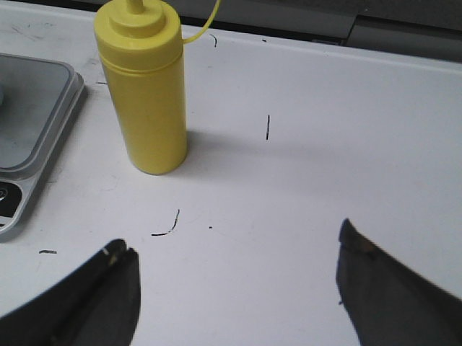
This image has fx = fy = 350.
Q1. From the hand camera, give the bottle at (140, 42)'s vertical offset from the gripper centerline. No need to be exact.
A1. 0.06 m up.

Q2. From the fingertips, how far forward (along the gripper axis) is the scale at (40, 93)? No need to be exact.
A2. Around 0.27 m.

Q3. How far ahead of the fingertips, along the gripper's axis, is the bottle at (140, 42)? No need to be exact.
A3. Around 0.16 m.

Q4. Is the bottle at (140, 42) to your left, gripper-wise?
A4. Yep.

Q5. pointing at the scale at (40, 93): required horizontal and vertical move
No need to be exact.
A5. 0.20 m to the left / 0.01 m up.

